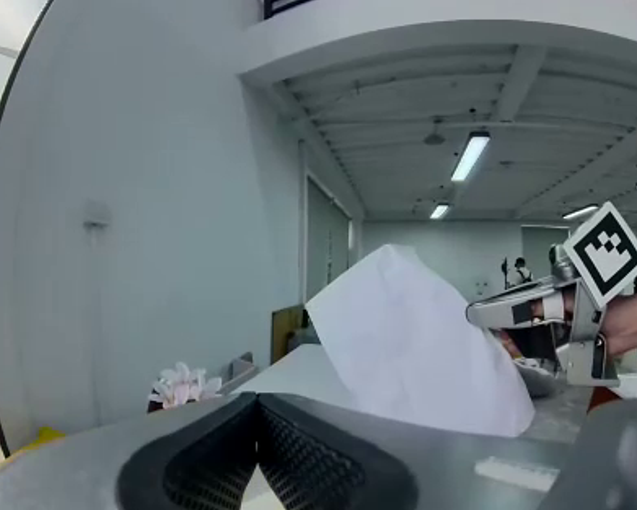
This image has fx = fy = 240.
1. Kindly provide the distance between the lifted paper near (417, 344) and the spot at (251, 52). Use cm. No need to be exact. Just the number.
194
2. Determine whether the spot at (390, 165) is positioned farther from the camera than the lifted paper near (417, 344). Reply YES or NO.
YES
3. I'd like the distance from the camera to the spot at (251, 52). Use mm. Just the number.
1409
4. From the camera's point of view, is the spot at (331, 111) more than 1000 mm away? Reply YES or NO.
YES
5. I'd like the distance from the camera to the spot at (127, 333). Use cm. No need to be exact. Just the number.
71
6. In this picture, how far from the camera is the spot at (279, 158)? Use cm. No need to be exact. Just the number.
203
